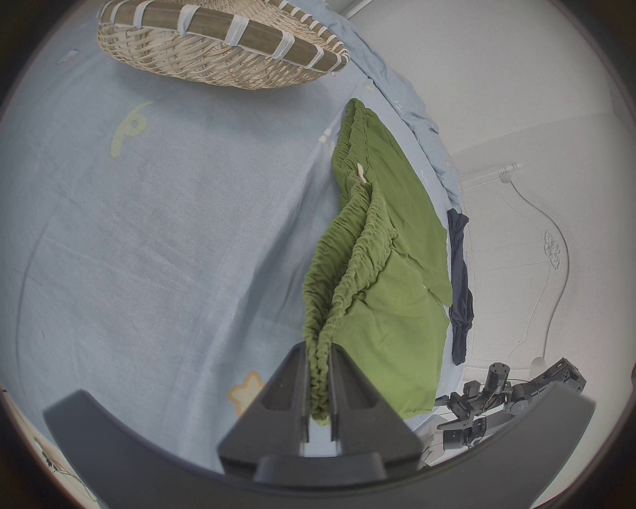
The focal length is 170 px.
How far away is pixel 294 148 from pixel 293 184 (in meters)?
0.043

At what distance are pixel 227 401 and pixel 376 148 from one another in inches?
13.25

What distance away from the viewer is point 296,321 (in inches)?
4.95

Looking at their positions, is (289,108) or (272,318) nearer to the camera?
(272,318)

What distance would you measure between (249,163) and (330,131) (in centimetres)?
12.2

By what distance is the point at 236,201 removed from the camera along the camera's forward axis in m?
0.110

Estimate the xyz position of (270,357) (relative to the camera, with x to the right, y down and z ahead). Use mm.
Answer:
(-33, 72, 108)

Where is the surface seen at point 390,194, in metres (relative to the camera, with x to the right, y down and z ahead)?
(0.103, -0.086, 0.223)

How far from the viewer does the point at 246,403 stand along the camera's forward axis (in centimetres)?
9.1

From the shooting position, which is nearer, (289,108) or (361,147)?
(289,108)

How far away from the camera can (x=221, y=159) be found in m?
0.105

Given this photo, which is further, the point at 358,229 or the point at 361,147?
the point at 361,147

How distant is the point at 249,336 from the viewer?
10.3 cm

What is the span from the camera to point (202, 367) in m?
0.079

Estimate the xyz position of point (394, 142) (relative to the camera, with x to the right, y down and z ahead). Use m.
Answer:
(0.148, -0.216, 0.278)

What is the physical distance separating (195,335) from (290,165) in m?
0.148

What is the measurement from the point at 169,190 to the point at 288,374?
0.402ft

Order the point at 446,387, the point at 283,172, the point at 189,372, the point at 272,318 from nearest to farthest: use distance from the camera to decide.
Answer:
the point at 189,372 → the point at 272,318 → the point at 283,172 → the point at 446,387

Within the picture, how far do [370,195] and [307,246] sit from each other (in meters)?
0.068

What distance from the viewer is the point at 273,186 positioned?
0.129 metres

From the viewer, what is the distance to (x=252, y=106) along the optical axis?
0.407 ft

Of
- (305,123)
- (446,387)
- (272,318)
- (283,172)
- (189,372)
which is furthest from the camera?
(446,387)

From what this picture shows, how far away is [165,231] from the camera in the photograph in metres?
0.080
